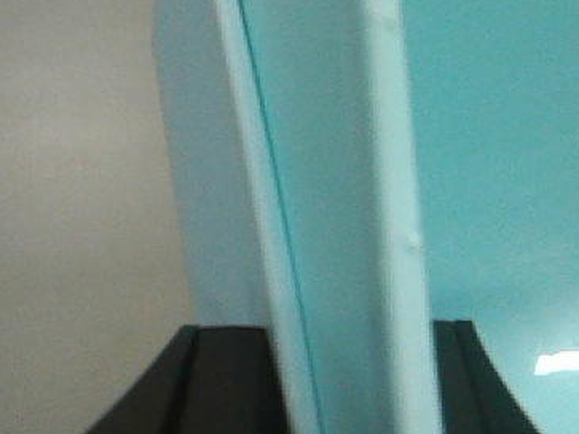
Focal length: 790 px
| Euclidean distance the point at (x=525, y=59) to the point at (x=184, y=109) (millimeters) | 92 |
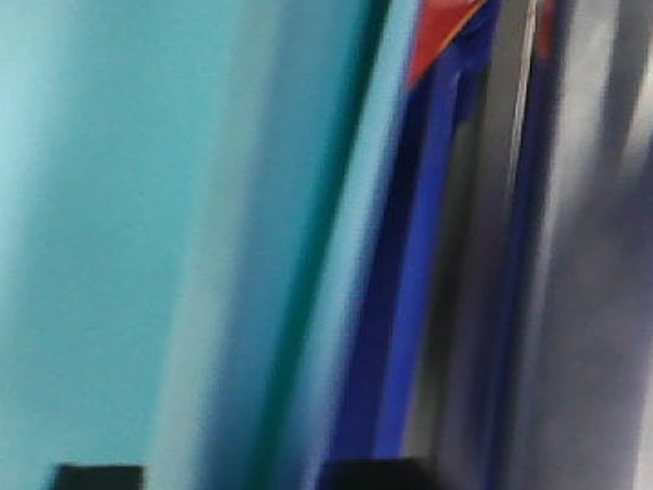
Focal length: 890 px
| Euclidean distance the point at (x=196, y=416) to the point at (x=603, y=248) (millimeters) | 158 |
